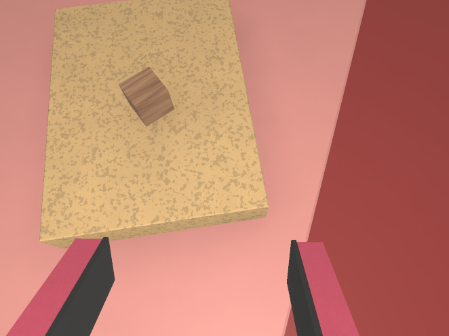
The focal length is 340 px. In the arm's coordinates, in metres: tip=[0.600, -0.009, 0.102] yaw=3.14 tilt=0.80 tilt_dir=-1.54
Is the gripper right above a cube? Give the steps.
Cube: at (147, 96)
Going straight down, the gripper lands at: (221, 281)
Gap right in the picture ~ -0.052 m
Gap up in the picture ~ 0.119 m
Picture right, in the arm's axes = (cos(yaw), sin(yaw)) = (cos(3.14), sin(3.14)) = (-1.000, 0.002)
Picture up, in the arm's axes = (-sin(yaw), cos(yaw)) = (-0.002, -1.000)
Move = gap right * picture right + gap up * picture up = -0.052 * (-1.000, 0.002) + 0.119 * (-0.002, -1.000) = (0.052, -0.119) m
New position = tip + move = (0.600, -0.009) + (0.052, -0.119) = (0.652, -0.128) m
Length of the move = sqrt(0.052**2 + (-0.119)**2) = 0.130 m
Lined up (within 0.02 m)? 0.130 >= 0.02, so no
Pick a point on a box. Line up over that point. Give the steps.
Box: at (161, 157)
Going straight down, the gripper lands at: (221, 281)
Gap right in the picture ~ -0.045 m
Gap up in the picture ~ 0.083 m
Picture right, in the arm's axes = (cos(yaw), sin(yaw)) = (cos(3.14), sin(3.14)) = (-1.000, 0.002)
Picture up, in the arm's axes = (-sin(yaw), cos(yaw)) = (-0.002, -1.000)
Move = gap right * picture right + gap up * picture up = -0.045 * (-1.000, 0.002) + 0.083 * (-0.002, -1.000) = (0.045, -0.083) m
New position = tip + move = (0.600, -0.009) + (0.045, -0.083) = (0.645, -0.092) m
Length of the move = sqrt(0.045**2 + (-0.083)**2) = 0.094 m
Lined up already (within 0.02 m)? 0.094 >= 0.02, so no
